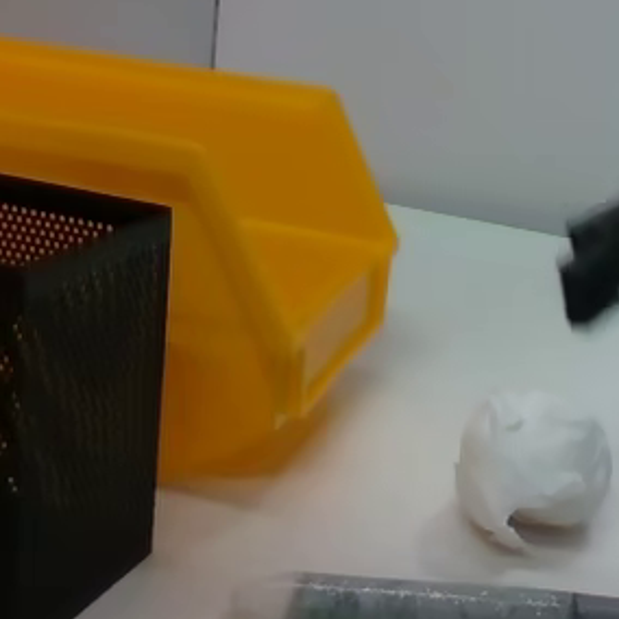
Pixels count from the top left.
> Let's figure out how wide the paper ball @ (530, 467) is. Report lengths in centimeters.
5.1
